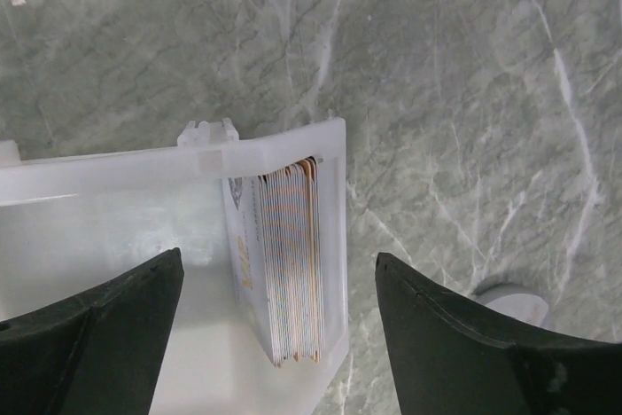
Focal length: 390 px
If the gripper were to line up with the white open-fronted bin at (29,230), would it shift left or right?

left

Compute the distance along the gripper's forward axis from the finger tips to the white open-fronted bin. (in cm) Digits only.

2.9

